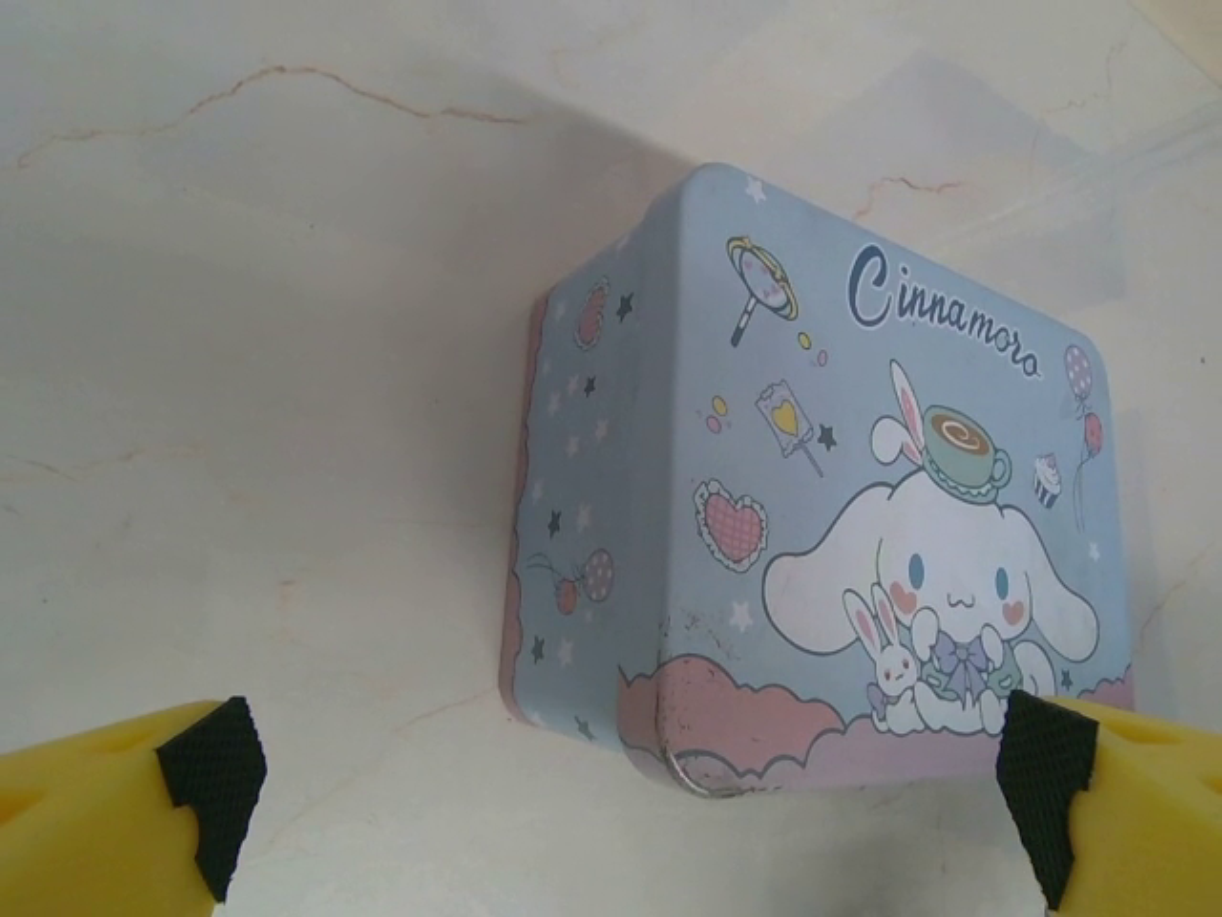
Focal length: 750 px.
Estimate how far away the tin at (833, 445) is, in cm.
16.8
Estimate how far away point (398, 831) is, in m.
0.176
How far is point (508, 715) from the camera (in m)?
0.195
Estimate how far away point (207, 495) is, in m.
0.166
